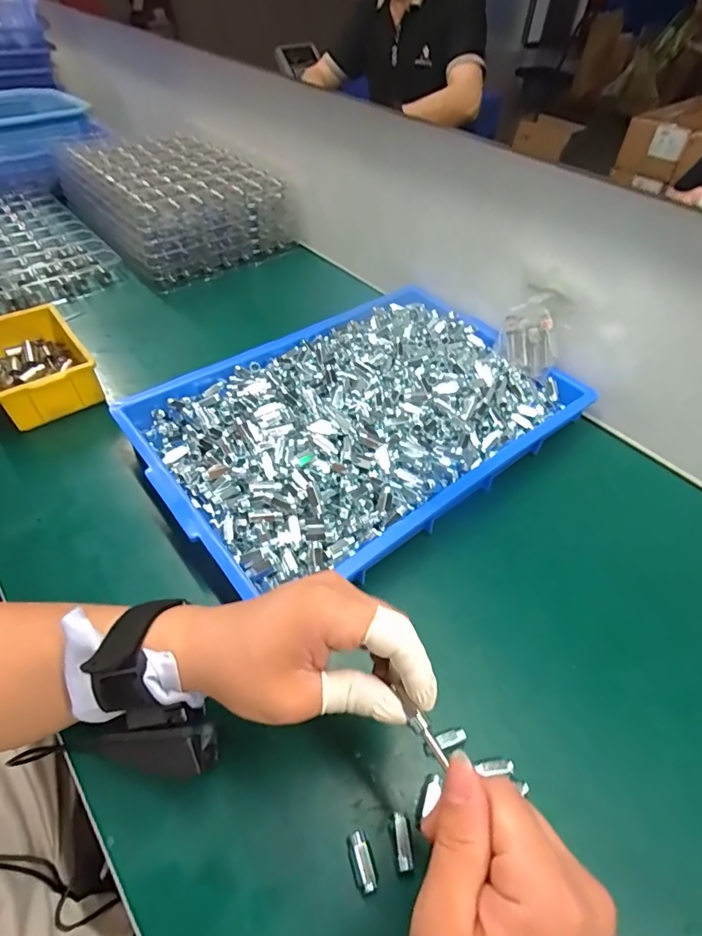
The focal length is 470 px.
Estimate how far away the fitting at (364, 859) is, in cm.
27.3
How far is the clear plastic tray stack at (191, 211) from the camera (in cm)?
78.5
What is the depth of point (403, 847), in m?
0.276
